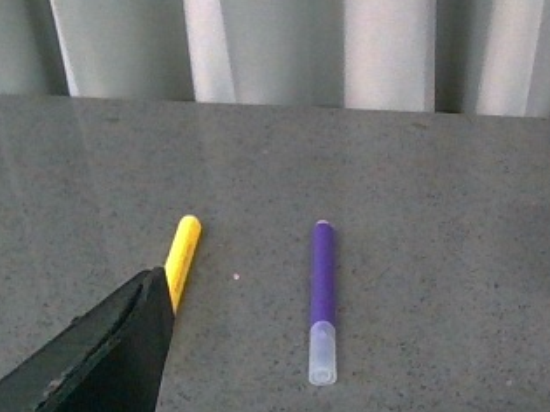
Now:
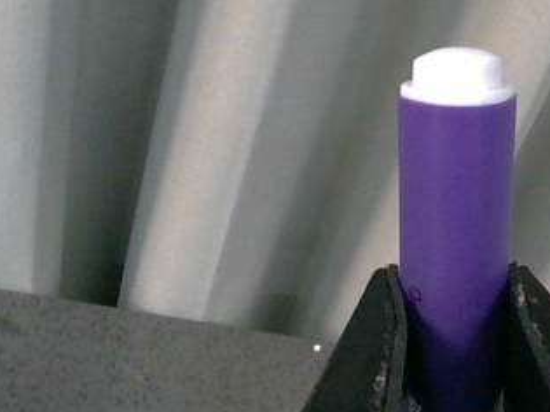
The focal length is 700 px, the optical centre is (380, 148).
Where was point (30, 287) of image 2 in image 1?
[422, 107]
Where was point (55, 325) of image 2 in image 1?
[443, 123]
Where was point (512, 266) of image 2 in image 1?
on the gripper
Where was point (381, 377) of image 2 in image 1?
on the gripper
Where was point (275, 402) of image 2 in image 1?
out of view
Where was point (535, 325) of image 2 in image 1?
on the gripper
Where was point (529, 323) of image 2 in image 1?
on the gripper
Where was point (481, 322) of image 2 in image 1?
on the gripper
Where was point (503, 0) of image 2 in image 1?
out of view
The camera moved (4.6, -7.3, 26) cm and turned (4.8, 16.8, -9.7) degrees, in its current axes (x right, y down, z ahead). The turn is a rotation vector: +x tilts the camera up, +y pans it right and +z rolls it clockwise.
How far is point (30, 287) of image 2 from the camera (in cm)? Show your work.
Same point in image 1: (422, 107)
Lens distortion: small
Corrected for the turn = (422, 107) rotated by (-4.8, -16.8, 9.7) degrees = (216, 156)
Shift in x = 216 - 30 = 186 px
Pixels from centre = 216 - 380 = -164 px
Depth = (focal length * move right - pixels from centre * move ahead) / shift = (700 * 4.6 - (-164) * 26) / 186 = (3220 - (-4264)) / 186 = 7484 / 186 = 40.2 cm
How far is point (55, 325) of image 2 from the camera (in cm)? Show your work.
Same point in image 1: (443, 123)
Lens distortion: small
Corrected for the turn = (443, 123) rotated by (-4.8, -16.8, 9.7) degrees = (235, 175)
Shift in x = 235 - 55 = 180 px
Pixels from centre = 235 - 380 = -145 px
Depth = (focal length * move right - pixels from centre * move ahead) / shift = (700 * 4.6 - (-145) * 26) / 180 = (3220 - (-3770)) / 180 = 6990 / 180 = 38.8 cm
